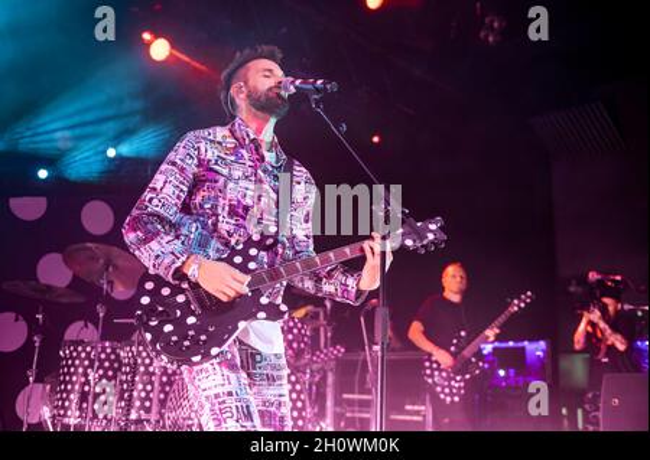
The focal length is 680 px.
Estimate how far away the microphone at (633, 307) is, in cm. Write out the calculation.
Edge pixels: (622, 306), (648, 308)
Physical size parallel to the image plane ≈ 22.3 cm
Size in the image = √((648 - 622)² + (308 - 306)²) = 26 px
Depth = focal length · physical size / size in the image = 680 · 22.3 / 26 = 583.2 cm
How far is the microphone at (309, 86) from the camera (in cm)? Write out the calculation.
Edge pixels: (281, 85), (338, 85)
Physical size parallel to the image plane ≈ 23.9 cm
Size in the image = 338 - 281 = 57 px
Depth = focal length · physical size / size in the image = 680 · 23.9 / 57 = 285.1 cm
